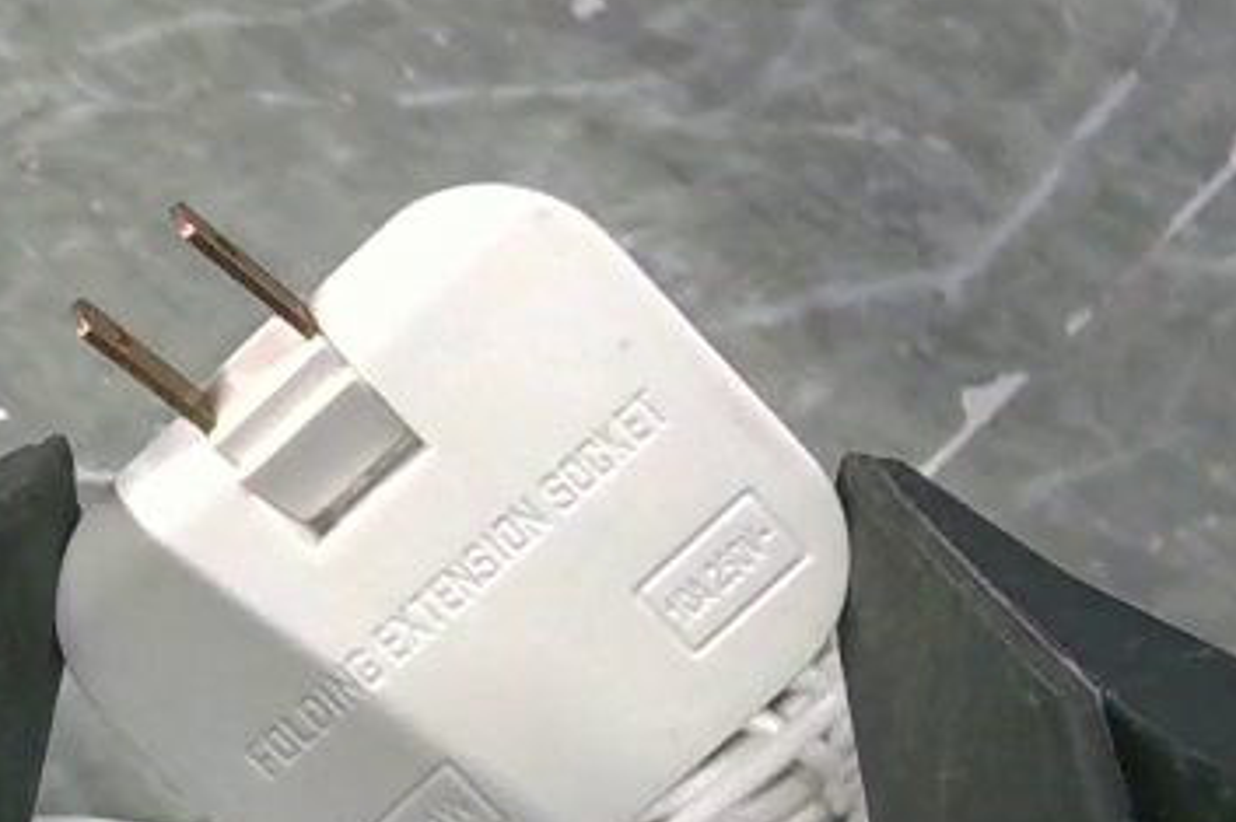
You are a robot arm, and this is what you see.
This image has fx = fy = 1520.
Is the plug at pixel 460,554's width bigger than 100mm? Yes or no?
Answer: no
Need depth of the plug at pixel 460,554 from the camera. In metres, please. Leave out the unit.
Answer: 0.137
